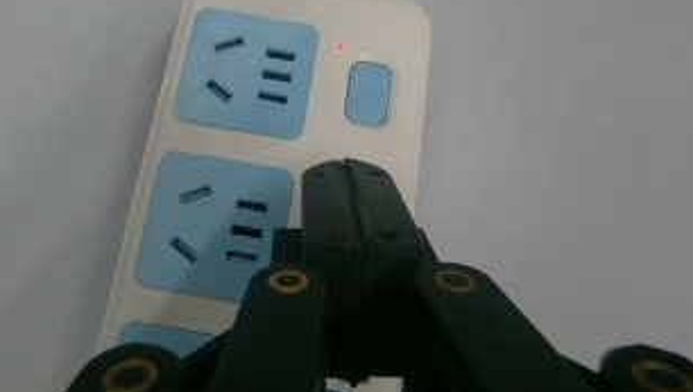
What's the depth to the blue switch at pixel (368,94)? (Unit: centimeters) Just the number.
13.4

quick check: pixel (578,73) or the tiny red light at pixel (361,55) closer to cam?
tiny red light at pixel (361,55)

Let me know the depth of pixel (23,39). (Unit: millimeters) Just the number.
151

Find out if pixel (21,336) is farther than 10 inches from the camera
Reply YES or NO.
NO.

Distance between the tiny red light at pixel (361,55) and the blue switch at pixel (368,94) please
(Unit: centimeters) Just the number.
1.2

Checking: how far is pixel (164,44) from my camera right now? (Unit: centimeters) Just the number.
15.7

